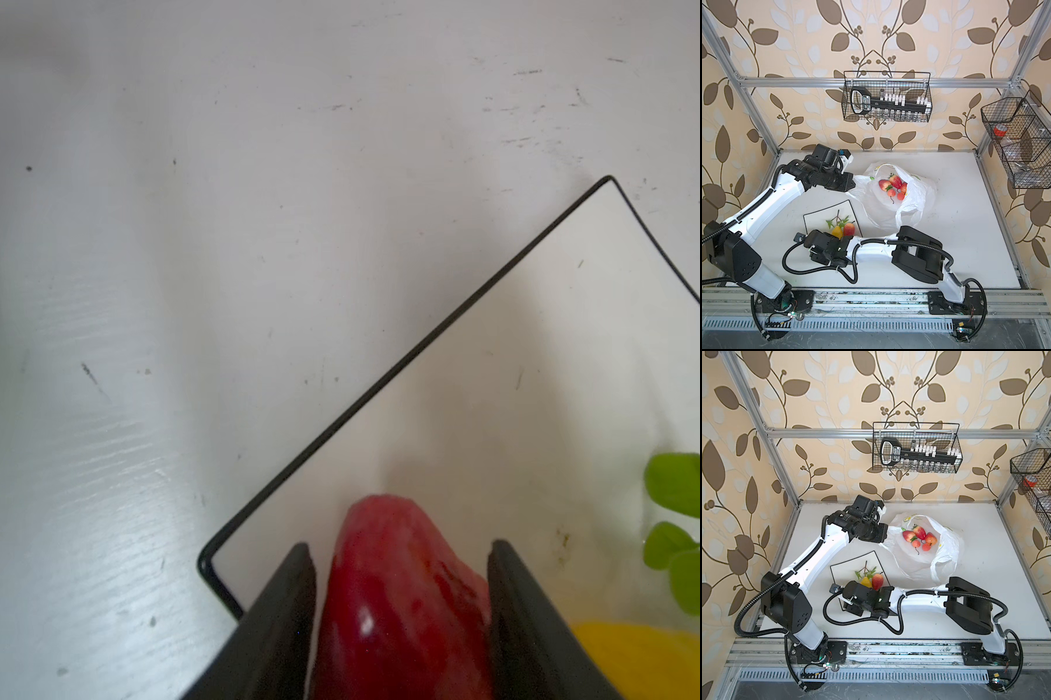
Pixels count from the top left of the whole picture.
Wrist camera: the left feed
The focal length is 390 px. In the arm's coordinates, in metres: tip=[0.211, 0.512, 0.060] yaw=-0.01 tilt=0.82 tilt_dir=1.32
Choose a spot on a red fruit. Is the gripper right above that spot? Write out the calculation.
Red fruit: at (404, 606)
Going straight down, the gripper lands at: (395, 565)
Offset right in the image: about -0.004 m
Offset up in the image: about -0.002 m
Image right, in the arm's axes = (cos(yaw), sin(yaw)) = (cos(-0.01), sin(-0.01)) = (1.000, -0.010)
Image up, in the arm's axes = (-sin(yaw), cos(yaw)) = (0.010, 1.000)
Move = offset right * image right + offset up * image up = -0.004 * (1.000, -0.010) + (-0.002) * (0.010, 1.000) = (-0.004, -0.002) m
Goal = tip + move = (0.211, 0.512) + (-0.004, -0.002) = (0.207, 0.510) m
Length of the move = sqrt((-0.004)^2 + (-0.002)^2) = 0.004 m
Lined up (within 0.02 m)? 0.004 < 0.02, so yes
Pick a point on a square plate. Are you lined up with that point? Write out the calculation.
Square plate: at (554, 364)
Going straight down, the gripper lands at: (395, 565)
Offset right in the image: about 0.079 m
Offset up in the image: about 0.062 m
Image right, in the arm's axes = (cos(yaw), sin(yaw)) = (cos(-0.01), sin(-0.01)) = (1.000, -0.010)
Image up, in the arm's axes = (-sin(yaw), cos(yaw)) = (0.010, 1.000)
Move = offset right * image right + offset up * image up = 0.079 * (1.000, -0.010) + 0.062 * (0.010, 1.000) = (0.080, 0.061) m
Goal = tip + move = (0.211, 0.512) + (0.080, 0.061) = (0.291, 0.573) m
Length of the move = sqrt(0.080^2 + 0.061^2) = 0.101 m
Lined up (within 0.02 m)? 0.101 >= 0.02, so no
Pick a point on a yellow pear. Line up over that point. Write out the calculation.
Yellow pear: at (664, 664)
Going straight down, the gripper lands at: (395, 565)
Offset right in the image: about 0.074 m
Offset up in the image: about -0.026 m
Image right, in the arm's axes = (cos(yaw), sin(yaw)) = (cos(-0.01), sin(-0.01)) = (1.000, -0.010)
Image up, in the arm's axes = (-sin(yaw), cos(yaw)) = (0.010, 1.000)
Move = offset right * image right + offset up * image up = 0.074 * (1.000, -0.010) + (-0.026) * (0.010, 1.000) = (0.074, -0.027) m
Goal = tip + move = (0.211, 0.512) + (0.074, -0.027) = (0.285, 0.485) m
Length of the move = sqrt(0.074^2 + (-0.027)^2) = 0.079 m
Lined up before the move (within 0.02 m)? 0.079 >= 0.02, so no
